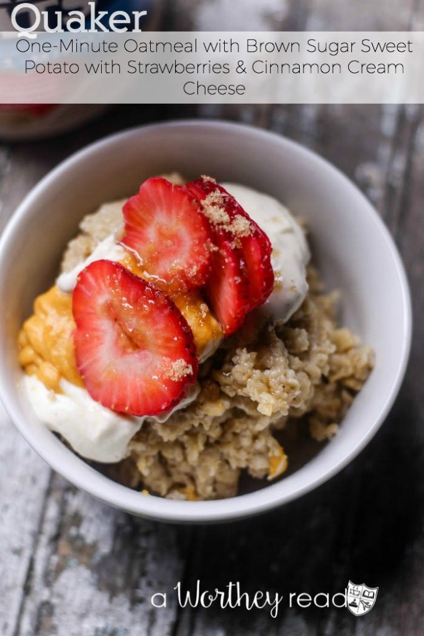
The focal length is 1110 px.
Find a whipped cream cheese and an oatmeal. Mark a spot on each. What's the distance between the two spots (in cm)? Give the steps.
Whipped cream cheese: at (117, 427), depth: about 31.0 cm
Oatmeal: at (189, 341), depth: about 29.7 cm
Difference in the image plane: about 3.2 cm
Depth difference = 31.0 - 29.7 = 1.3 cm
Total distance = sqrt(difference in the image plane^2 + depth difference^2) = sqrt(3.2^2 + 1.3^2) = 3.5 cm
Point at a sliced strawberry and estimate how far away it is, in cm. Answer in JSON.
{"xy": [131, 341], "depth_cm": 30.8}
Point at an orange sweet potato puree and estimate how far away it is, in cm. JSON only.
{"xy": [59, 327], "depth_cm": 31.9}
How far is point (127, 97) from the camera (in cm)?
38.1
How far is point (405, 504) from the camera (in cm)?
36.3
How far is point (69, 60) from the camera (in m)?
0.352
